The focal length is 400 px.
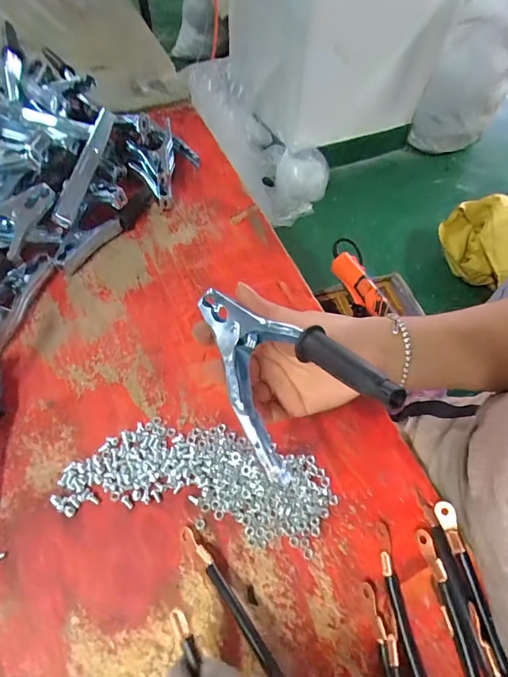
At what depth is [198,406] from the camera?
38.0 cm

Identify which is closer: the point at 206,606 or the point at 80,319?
the point at 206,606

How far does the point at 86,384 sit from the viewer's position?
39.1 centimetres

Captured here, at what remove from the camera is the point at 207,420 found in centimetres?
37.3

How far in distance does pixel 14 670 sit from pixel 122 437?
168 millimetres

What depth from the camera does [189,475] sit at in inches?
13.50

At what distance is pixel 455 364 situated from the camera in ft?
1.028

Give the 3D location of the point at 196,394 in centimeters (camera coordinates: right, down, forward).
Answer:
(-5.5, 5.4, 38.6)

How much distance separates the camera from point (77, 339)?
0.418 m

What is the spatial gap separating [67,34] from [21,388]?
0.811m

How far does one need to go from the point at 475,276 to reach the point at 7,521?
5.105 feet

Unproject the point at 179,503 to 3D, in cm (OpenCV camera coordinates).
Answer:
(-6.1, 13.6, 33.4)

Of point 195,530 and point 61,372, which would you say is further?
point 61,372

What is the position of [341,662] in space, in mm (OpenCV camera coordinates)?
(62, 230, 287)

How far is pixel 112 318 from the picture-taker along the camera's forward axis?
0.433 meters

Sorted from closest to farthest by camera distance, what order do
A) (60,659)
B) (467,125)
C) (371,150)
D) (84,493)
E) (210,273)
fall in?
(60,659), (84,493), (210,273), (371,150), (467,125)

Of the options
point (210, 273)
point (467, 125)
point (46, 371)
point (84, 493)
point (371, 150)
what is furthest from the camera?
point (467, 125)

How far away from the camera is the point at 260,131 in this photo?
1.805m

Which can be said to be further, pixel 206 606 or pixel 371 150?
pixel 371 150

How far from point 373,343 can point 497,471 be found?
4.63 inches

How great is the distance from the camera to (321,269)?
164.2 cm

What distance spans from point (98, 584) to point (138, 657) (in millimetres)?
57

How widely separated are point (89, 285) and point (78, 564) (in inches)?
10.88
